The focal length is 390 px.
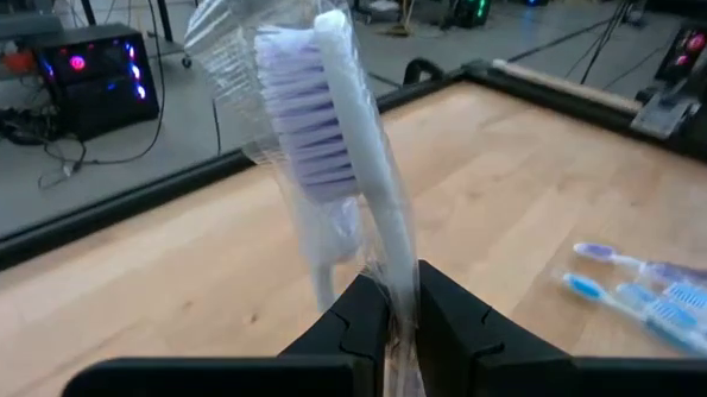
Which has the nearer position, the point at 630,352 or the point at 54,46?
the point at 630,352

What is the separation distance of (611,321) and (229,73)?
1.092 ft

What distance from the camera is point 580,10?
18.276ft

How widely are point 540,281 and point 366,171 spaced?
0.297m

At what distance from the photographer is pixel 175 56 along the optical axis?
3285mm

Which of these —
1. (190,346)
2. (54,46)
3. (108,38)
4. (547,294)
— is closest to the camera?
(190,346)

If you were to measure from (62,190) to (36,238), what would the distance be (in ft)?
6.018

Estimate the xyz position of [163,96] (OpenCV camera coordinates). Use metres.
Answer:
(-1.292, -0.690, 2.634)

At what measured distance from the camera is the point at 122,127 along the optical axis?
229.0 cm

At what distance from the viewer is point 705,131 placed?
20.71 inches

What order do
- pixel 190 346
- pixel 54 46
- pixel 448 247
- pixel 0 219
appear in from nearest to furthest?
pixel 190 346 → pixel 448 247 → pixel 0 219 → pixel 54 46

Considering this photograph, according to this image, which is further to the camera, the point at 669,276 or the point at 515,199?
the point at 515,199

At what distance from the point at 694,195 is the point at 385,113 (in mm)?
401

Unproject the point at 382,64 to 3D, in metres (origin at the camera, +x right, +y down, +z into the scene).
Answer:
(0.255, -1.193, 3.459)

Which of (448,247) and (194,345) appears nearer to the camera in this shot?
(194,345)

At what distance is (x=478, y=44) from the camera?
4180mm

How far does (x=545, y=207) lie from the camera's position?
16.21 inches

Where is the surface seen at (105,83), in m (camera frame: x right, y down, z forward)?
(-1.375, -0.635, 2.143)

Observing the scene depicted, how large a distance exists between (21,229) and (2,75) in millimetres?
2634

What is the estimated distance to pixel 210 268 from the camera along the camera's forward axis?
12.34 inches

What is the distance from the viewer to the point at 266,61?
0.282 feet

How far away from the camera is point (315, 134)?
8.7 cm

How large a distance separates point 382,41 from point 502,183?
3.955 meters
